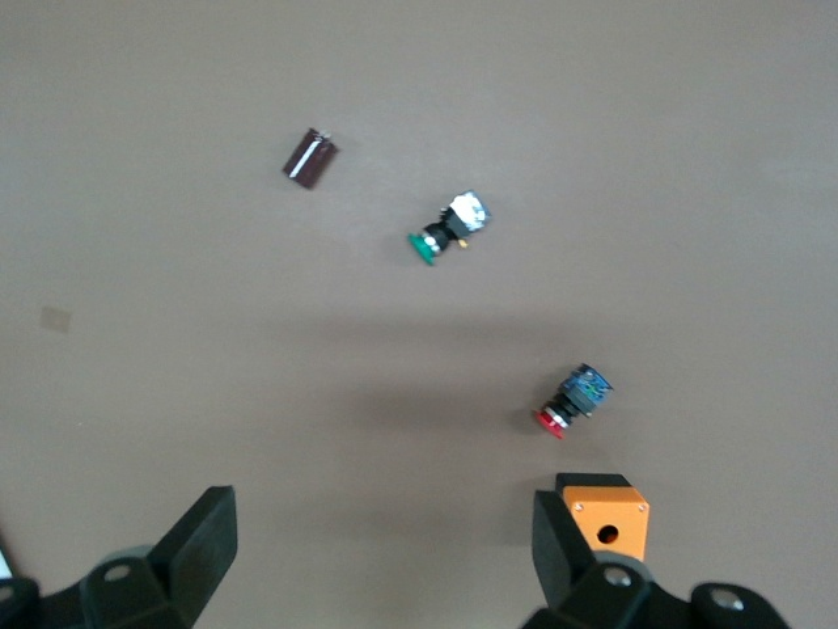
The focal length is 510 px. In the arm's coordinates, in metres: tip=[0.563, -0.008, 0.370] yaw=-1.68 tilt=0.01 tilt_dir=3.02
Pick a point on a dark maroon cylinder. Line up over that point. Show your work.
Dark maroon cylinder: pixel (316, 151)
Spot straight below the gripper: (408, 328)
Offset right in the image ≈ -0.084 m
Offset up in the image ≈ 0.177 m
Image right, in the arm's axes = (cos(yaw), sin(yaw)) = (cos(-1.68), sin(-1.68)) = (-0.109, -0.994)
Image up, in the arm's axes = (-sin(yaw), cos(yaw)) = (0.994, -0.109)
Move = offset right × image right + offset up × image up = -0.084 × (-0.109, -0.994) + 0.177 × (0.994, -0.109) = (0.185, 0.064) m
New position = tip + move = (0.563, -0.008) + (0.185, 0.064) = (0.748, 0.056) m
Distance to move = √(0.185² + 0.064²) = 0.196 m
Lined up already (within 0.02 m)? 0.196 ≥ 0.02, so no
